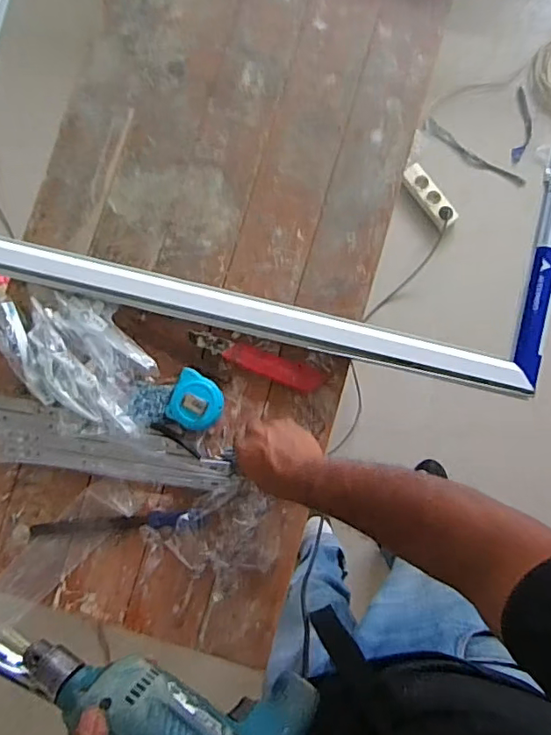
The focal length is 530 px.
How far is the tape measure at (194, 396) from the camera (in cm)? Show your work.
Edge pixels: (209, 378), (183, 429)
Real size across the view: about 7.5 cm
Apparent size = sqrt((209 - 183)^2 + (429 - 378)^2) = 57 px
Distance = focal length * real size / apparent size = 530 * 7.5 / 57 = 69.7 cm
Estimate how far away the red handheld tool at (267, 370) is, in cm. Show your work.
Edge pixels: (224, 350), (323, 384)
Real size across the view: about 13.8 cm
Apparent size = sqrt((323 - 224)^2 + (384 - 350)^2) = 105 px
Distance = focal length * real size / apparent size = 530 * 13.8 / 105 = 69.7 cm
